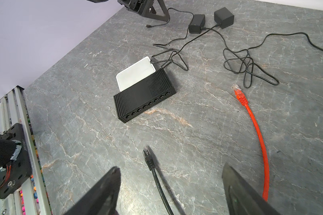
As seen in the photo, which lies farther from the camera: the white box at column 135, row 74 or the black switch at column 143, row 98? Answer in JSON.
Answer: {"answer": "white box"}
